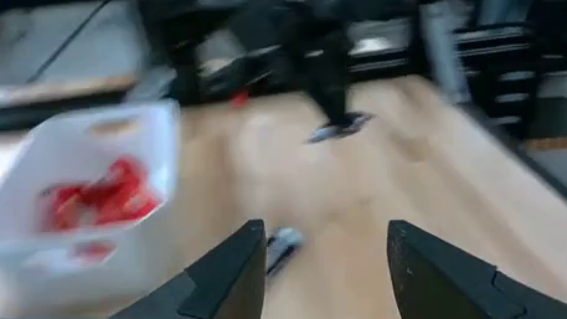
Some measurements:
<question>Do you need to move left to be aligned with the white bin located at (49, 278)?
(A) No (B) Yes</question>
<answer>B</answer>
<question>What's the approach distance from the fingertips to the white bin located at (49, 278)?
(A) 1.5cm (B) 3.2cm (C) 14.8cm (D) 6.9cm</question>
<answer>C</answer>
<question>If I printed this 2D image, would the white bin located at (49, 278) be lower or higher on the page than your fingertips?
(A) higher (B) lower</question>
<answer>B</answer>
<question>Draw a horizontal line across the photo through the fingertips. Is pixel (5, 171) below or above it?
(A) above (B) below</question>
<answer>A</answer>
